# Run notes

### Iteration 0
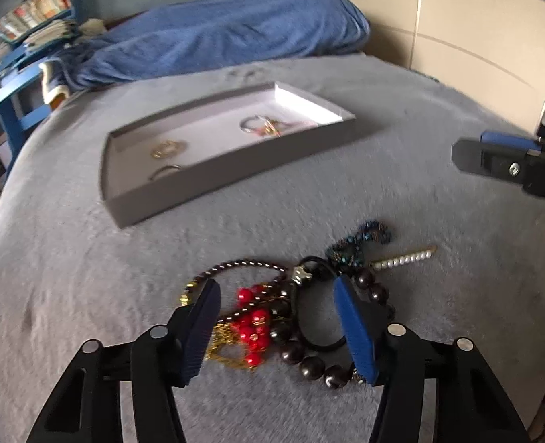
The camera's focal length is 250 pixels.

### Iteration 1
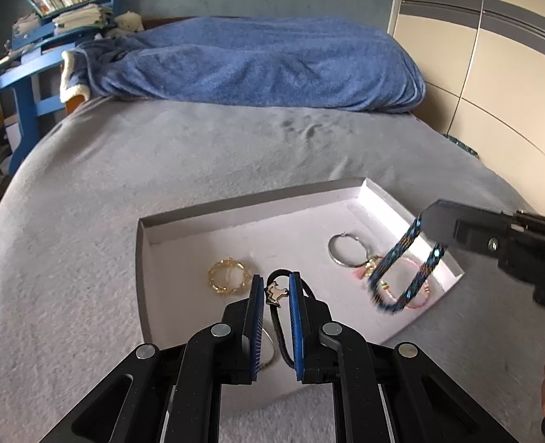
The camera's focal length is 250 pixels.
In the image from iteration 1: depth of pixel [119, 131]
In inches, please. 18in
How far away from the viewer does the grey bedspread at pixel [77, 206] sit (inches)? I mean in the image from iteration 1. 10in

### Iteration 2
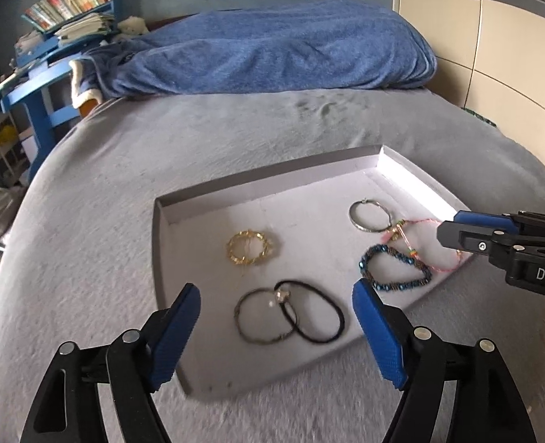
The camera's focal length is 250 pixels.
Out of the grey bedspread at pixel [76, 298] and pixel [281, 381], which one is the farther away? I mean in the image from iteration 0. the grey bedspread at pixel [76, 298]
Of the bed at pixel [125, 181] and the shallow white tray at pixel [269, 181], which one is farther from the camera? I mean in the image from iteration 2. the bed
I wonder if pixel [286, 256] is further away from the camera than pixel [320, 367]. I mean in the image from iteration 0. yes
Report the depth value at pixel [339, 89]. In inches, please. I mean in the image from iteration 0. 19in
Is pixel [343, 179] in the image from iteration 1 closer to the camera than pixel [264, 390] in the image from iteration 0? no
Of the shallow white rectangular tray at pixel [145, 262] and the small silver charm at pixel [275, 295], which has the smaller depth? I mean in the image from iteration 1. the small silver charm
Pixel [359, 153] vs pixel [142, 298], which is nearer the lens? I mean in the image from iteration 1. pixel [142, 298]
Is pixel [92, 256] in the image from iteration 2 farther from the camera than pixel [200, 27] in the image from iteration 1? no
